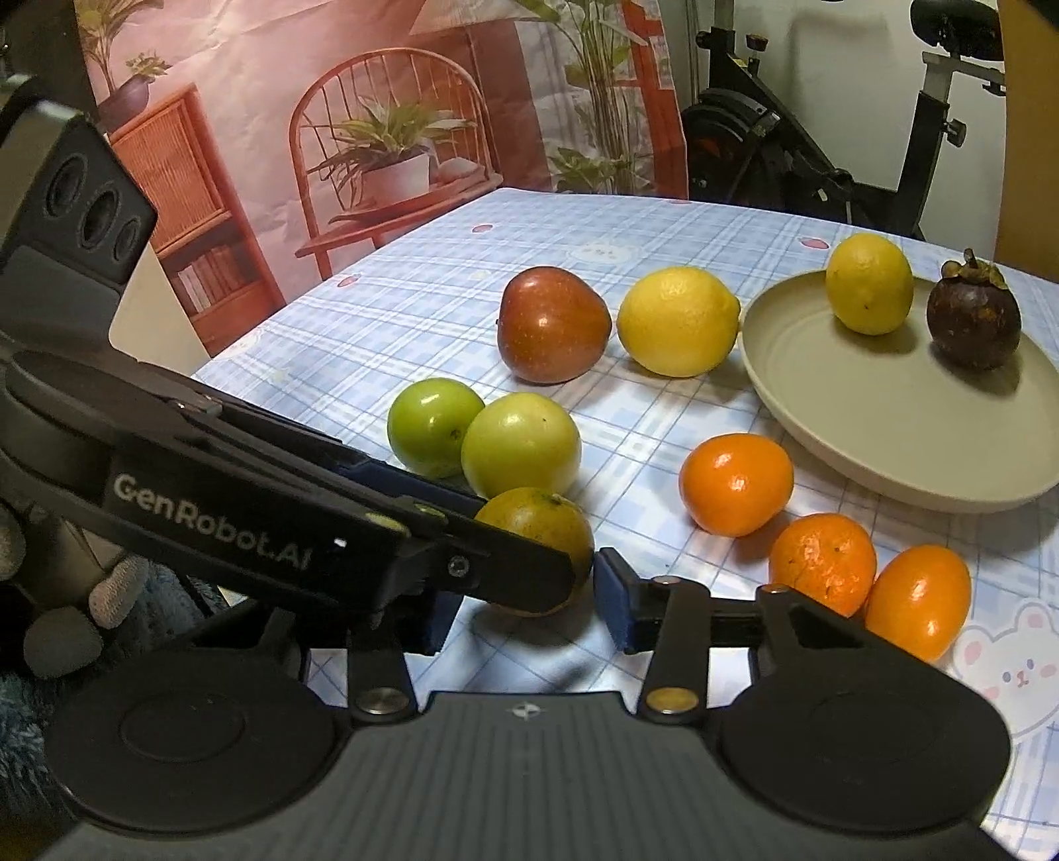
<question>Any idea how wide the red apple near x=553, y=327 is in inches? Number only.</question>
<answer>2.3</answer>
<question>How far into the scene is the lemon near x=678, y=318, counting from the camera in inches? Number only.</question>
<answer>8.6</answer>
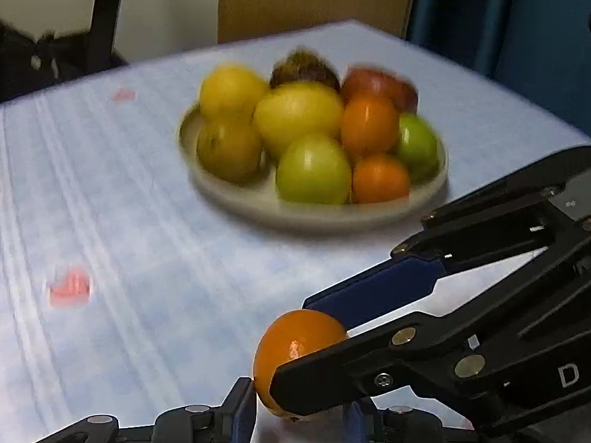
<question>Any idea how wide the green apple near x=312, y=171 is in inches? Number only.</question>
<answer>1.6</answer>
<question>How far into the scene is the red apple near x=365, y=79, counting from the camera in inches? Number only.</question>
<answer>11.3</answer>
